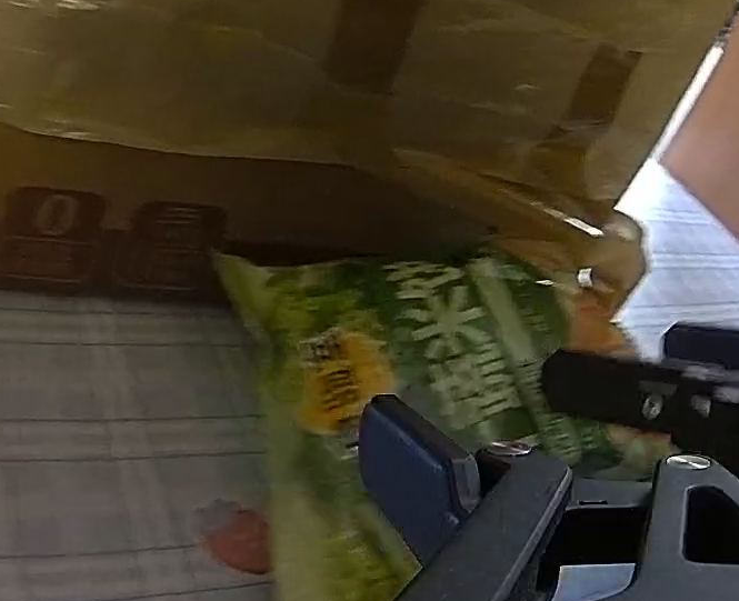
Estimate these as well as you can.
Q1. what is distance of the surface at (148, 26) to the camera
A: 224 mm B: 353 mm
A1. A

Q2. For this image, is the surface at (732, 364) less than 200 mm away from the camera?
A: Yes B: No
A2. B

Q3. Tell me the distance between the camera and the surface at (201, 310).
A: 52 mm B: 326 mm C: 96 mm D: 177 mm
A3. B

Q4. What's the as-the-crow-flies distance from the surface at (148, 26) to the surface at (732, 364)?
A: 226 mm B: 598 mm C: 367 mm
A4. A

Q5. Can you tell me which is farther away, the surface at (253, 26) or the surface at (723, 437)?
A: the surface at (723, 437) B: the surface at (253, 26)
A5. B

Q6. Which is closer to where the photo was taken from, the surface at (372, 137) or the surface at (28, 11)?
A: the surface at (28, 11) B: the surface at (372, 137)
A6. A

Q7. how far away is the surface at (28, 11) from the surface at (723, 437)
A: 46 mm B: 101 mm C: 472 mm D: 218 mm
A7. D

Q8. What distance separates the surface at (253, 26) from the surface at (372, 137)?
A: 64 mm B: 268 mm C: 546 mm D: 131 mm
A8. A

